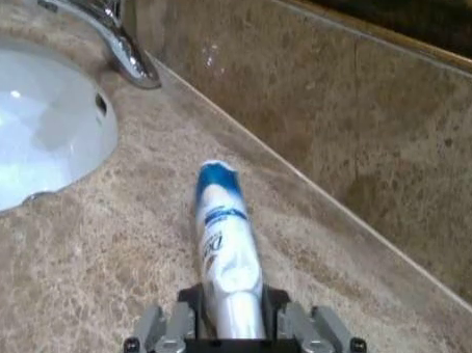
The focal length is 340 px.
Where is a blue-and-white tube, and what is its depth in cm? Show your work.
Location: (225, 247)
Edge pixels: (199, 253), (256, 247)
Apparent span = sqrt((256 - 199)**2 + (253 - 247)**2) = 57 px
Actual span ~ 3.7 cm
Depth = focal length * actual span / apparent span = 340 * 3.7 / 57 = 22.1 cm
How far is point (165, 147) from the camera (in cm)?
37.5
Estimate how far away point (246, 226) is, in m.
0.23
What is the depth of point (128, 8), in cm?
48.4
